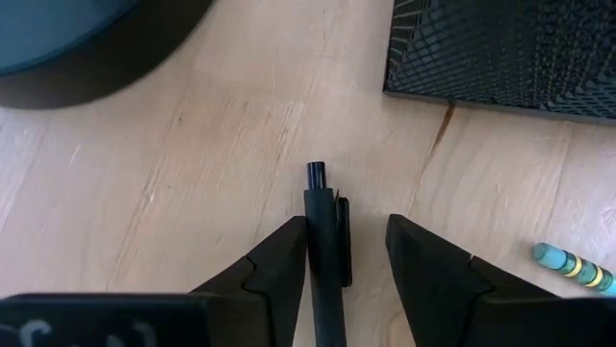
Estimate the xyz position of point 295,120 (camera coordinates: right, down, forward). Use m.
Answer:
(-0.006, -0.020, 0.112)

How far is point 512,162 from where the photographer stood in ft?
0.35

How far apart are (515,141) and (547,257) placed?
0.04 metres

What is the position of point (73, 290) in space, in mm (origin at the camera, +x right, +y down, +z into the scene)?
(-85, 41, 111)

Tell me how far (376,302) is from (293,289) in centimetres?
3.5

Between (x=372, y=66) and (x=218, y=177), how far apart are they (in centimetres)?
6.8

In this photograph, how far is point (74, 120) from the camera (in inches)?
4.58

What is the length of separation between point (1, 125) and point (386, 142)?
14.4cm

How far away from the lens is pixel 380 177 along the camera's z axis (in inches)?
4.26

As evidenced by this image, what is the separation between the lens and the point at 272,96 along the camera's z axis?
4.44 inches

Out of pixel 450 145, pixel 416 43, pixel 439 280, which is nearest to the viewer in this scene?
pixel 439 280

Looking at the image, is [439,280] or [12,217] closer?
[439,280]

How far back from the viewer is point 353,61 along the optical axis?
11.2 centimetres

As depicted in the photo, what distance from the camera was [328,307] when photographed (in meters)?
0.10

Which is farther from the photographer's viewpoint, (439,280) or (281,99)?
(281,99)

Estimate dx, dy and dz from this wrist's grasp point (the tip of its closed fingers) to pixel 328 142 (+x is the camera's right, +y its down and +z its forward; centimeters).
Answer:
(-0.4, -3.1, 0.1)

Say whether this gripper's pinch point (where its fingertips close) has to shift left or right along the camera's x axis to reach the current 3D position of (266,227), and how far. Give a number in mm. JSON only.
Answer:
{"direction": "left", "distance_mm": 26}

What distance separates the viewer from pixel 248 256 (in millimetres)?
74

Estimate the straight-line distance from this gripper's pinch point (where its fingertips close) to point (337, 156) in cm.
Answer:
2.6

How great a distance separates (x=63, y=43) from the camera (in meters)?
0.09

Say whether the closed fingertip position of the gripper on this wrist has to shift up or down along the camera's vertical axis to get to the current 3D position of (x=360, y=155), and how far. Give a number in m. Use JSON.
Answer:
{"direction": "up", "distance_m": 0.026}

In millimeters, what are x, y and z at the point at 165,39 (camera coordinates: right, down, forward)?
(-52, -49, 110)

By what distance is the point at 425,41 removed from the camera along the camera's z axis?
0.09 metres

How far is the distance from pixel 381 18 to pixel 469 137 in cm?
5.3

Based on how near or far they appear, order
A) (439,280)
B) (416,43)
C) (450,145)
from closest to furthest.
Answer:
(439,280) < (416,43) < (450,145)

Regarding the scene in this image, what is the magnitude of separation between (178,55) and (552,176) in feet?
0.46
